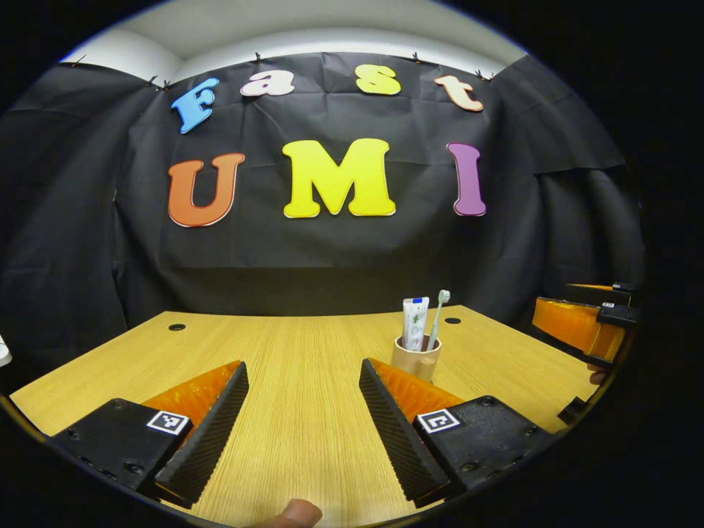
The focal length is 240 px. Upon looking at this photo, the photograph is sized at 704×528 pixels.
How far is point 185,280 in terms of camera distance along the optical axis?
608 millimetres

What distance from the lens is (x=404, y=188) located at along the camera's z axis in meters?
0.69

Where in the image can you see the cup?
(417, 358)

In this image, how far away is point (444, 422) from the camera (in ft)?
0.23

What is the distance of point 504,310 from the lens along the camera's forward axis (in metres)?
0.75

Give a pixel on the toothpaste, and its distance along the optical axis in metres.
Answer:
[415,323], 0.326 metres

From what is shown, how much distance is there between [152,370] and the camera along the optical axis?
0.27 metres

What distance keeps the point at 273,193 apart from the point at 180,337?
1.744ft

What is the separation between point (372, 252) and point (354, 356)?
34.7cm

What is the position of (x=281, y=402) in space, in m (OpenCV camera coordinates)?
(-0.094, 0.236, 0.282)

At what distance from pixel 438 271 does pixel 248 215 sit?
63.0 centimetres

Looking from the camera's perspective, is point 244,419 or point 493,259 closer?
point 244,419

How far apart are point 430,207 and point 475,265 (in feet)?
0.94

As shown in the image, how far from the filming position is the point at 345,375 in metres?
0.37

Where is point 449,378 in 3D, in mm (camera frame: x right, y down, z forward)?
(187, 226, 352)

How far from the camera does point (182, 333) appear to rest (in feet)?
1.53

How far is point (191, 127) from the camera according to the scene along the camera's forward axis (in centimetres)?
58.4

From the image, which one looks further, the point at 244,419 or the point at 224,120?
the point at 224,120
